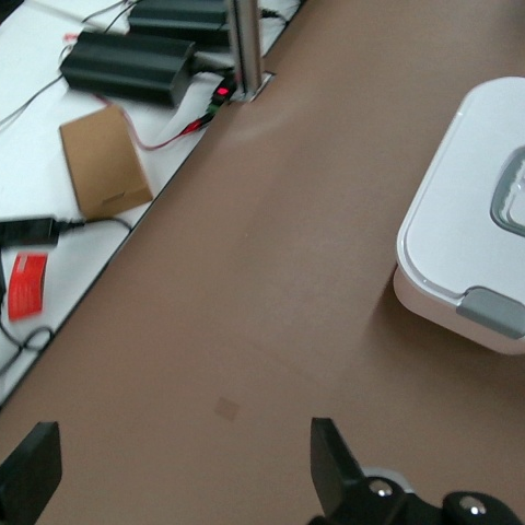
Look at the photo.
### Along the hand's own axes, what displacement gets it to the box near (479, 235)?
It's 30.4 centimetres right, 7.0 centimetres up and 31.1 centimetres forward.

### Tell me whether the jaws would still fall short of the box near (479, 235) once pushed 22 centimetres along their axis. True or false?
true

